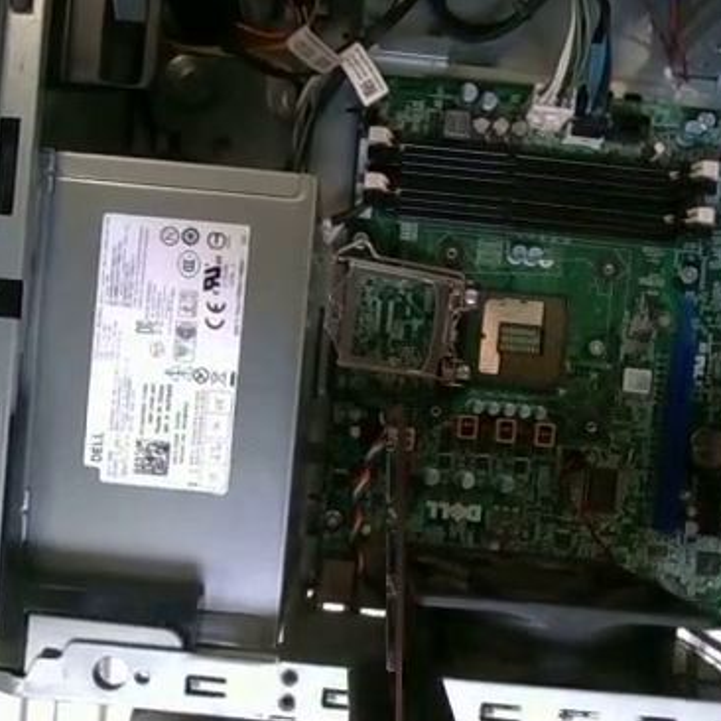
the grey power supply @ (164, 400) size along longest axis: 12.0 centimetres
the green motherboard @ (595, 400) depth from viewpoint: 37.1 centimetres
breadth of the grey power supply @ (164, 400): 8.1 centimetres
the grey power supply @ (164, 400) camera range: 22.6 centimetres
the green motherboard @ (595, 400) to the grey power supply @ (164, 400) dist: 22.6 centimetres
